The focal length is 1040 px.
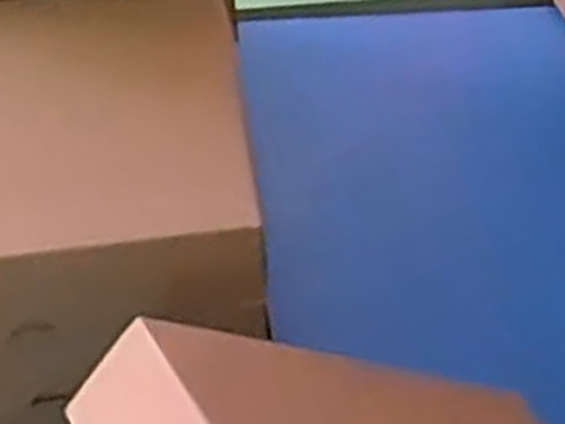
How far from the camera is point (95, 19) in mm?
672

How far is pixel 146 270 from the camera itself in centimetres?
53.0

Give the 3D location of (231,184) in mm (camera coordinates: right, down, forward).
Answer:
(-24, -14, 544)

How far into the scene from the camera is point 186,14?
2.202ft

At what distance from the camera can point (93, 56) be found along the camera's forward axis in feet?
2.14

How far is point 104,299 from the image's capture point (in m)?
0.53

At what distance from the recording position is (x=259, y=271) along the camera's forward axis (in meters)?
0.53

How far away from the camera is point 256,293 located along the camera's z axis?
21.08 inches

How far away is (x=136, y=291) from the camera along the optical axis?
53.3 centimetres

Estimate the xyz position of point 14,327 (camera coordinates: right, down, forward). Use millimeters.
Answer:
(-124, 54, 532)

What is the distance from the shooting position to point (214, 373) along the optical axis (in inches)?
19.42
